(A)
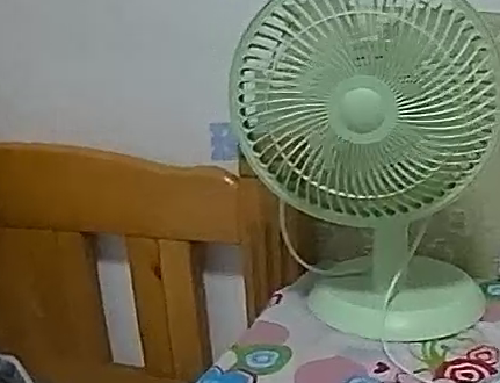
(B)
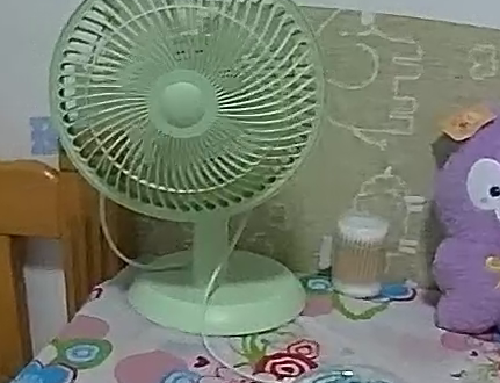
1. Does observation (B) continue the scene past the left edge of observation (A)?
No
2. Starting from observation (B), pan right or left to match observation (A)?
Left
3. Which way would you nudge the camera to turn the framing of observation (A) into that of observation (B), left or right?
Right
